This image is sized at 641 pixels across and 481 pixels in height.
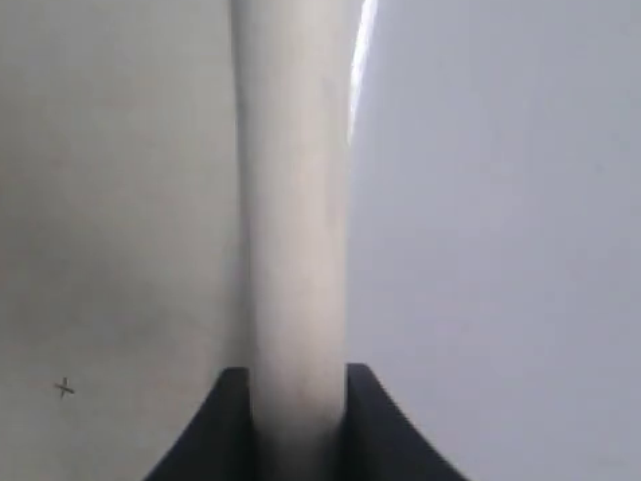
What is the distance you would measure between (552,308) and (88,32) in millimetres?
164

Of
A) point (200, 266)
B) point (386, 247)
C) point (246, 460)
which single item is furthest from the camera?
point (200, 266)

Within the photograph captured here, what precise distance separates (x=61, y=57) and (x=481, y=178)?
0.472 feet

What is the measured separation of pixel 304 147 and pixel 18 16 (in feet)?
0.64

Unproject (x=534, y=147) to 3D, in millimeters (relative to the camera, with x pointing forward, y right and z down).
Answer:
(164, 52, -23)

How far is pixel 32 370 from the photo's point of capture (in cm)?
24.6

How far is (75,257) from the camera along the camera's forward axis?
0.23m

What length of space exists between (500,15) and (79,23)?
5.23 inches

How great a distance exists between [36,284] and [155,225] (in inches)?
2.36

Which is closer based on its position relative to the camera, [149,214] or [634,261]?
[634,261]

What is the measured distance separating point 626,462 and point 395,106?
10.5cm

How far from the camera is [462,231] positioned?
174mm

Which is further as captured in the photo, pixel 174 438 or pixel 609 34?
pixel 174 438

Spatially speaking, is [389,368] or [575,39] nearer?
[575,39]

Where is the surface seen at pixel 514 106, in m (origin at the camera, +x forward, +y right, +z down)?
(0.165, 0.047, -0.033)

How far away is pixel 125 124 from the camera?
0.21 m

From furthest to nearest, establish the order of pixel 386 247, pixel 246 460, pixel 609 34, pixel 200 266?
pixel 200 266 → pixel 386 247 → pixel 609 34 → pixel 246 460

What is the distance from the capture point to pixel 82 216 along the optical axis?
0.23 m

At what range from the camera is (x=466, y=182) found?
0.17 metres

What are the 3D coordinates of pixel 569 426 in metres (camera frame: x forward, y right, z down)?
(0.170, 0.062, 0.046)

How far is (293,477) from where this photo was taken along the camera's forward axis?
0.299 ft

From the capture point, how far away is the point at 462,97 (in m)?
0.17

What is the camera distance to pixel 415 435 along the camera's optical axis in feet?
0.30
